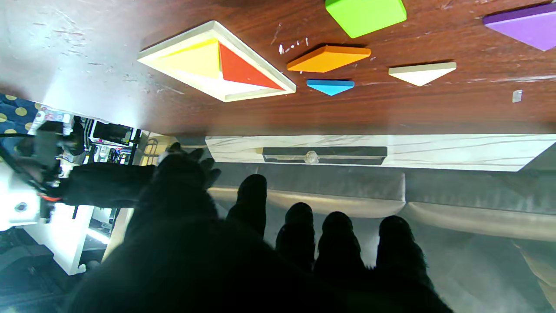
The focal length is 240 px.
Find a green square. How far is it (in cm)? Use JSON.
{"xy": [362, 15], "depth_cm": 19.1}
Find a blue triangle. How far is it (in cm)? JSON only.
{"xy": [331, 87], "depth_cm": 32.6}
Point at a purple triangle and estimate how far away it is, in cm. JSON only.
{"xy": [527, 24], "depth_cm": 18.6}
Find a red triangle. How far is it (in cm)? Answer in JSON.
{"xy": [240, 72], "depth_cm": 30.1}
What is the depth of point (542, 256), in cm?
42.5
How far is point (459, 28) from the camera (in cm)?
20.6
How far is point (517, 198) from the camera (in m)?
0.460
